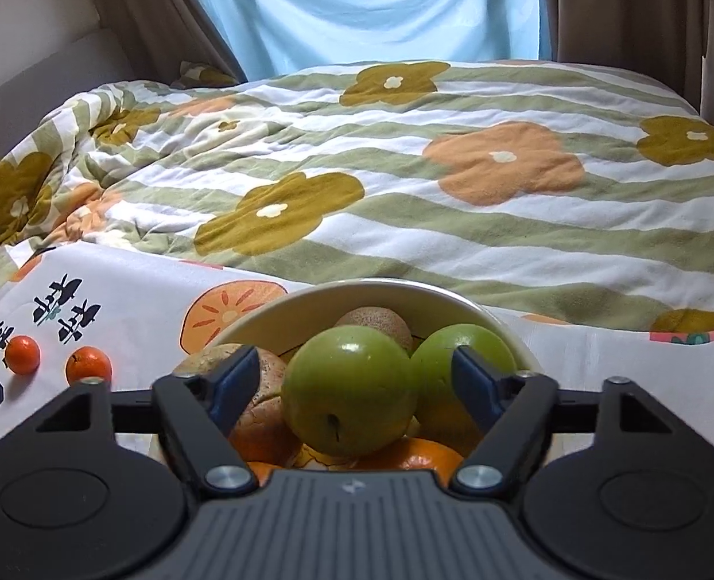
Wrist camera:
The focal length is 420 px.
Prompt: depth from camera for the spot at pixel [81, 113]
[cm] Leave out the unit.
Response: 96.2

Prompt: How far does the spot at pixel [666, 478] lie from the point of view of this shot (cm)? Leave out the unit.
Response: 5.0

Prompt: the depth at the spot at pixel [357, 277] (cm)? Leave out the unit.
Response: 56.5

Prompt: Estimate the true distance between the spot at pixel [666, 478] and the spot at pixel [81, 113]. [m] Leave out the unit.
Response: 1.343

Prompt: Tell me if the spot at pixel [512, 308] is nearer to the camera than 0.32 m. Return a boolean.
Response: False

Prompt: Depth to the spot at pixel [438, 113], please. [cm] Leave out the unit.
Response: 86.5

